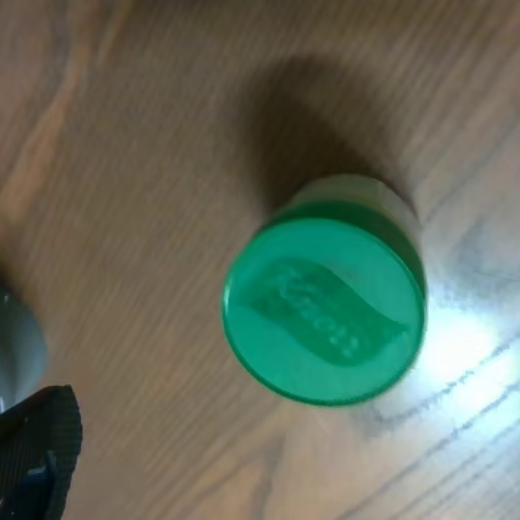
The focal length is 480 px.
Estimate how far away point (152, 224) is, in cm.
24.1
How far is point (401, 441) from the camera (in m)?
0.258
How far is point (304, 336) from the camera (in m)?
0.154
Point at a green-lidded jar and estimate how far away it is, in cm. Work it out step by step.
Location: (324, 301)
Endpoints: (224, 290), (424, 290)
Size in pixels = 424 − 224 = 200 px
Real size ≈ 6.2 cm
Depth = focal length × real size ÷ size in pixels = 480 × 6.2 ÷ 200 = 14.9 cm
